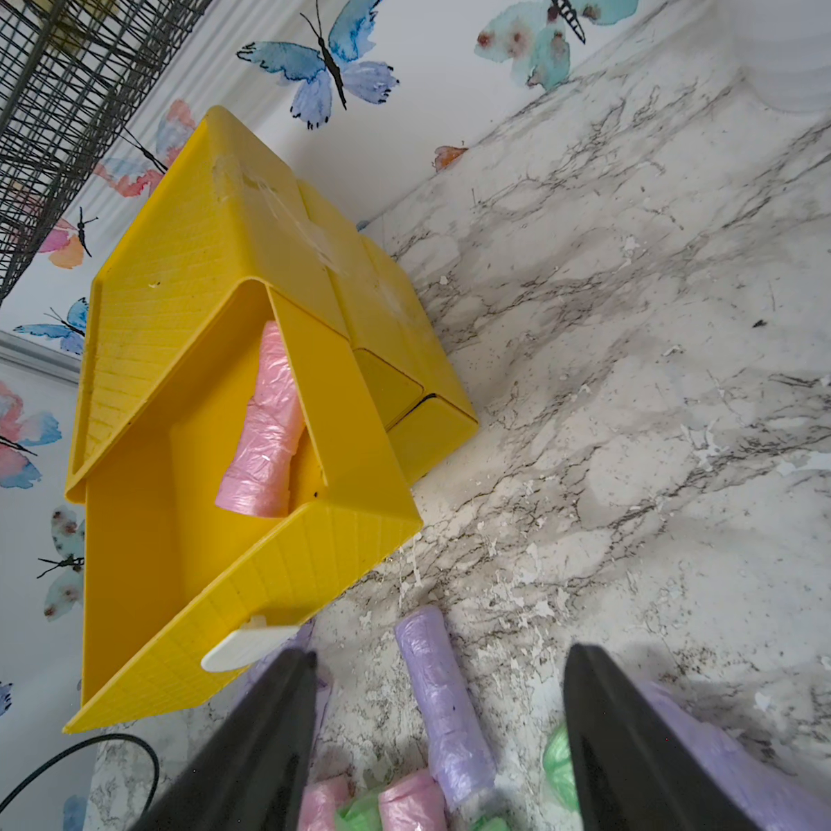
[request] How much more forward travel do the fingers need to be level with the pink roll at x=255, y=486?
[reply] 139 mm
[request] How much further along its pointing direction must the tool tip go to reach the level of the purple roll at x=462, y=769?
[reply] 101 mm
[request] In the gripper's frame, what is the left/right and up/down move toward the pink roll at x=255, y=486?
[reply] Left 92 mm and down 54 mm
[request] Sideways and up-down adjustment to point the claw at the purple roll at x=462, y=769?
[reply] Right 20 mm and down 221 mm
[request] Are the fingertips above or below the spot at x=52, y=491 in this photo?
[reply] Below
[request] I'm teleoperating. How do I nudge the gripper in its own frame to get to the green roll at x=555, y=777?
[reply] Right 69 mm, down 191 mm and forward 82 mm
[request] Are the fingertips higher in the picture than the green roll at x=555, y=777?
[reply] Yes
